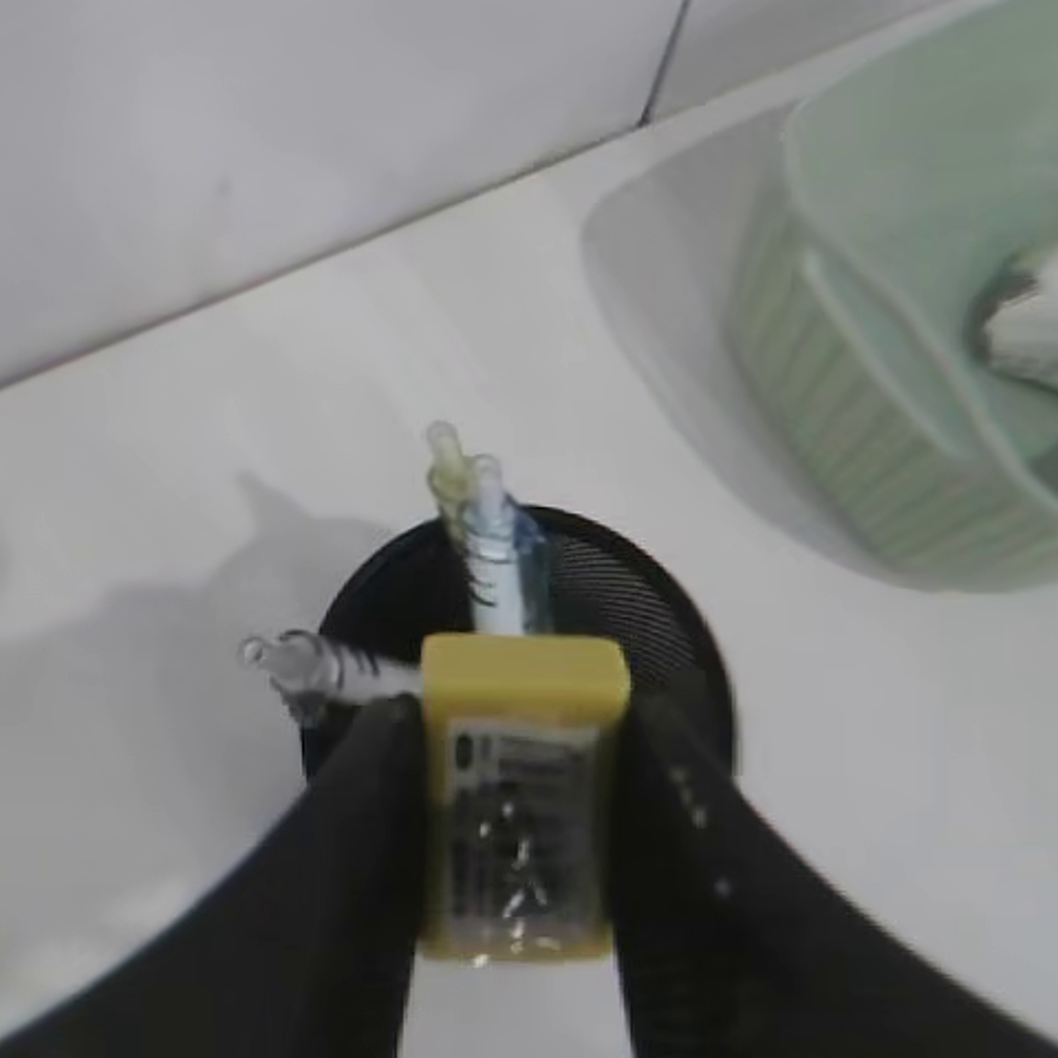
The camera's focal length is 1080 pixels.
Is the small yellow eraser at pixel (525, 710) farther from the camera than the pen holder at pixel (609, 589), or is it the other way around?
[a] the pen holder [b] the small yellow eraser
a

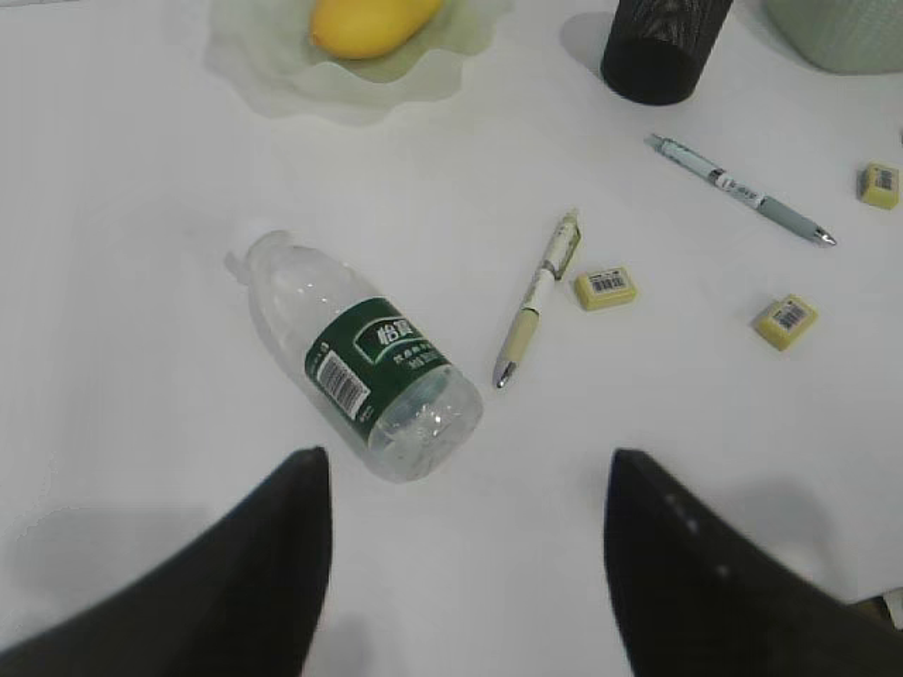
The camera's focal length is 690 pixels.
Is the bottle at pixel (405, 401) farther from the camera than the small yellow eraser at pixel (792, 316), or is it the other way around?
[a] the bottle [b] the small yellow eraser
b

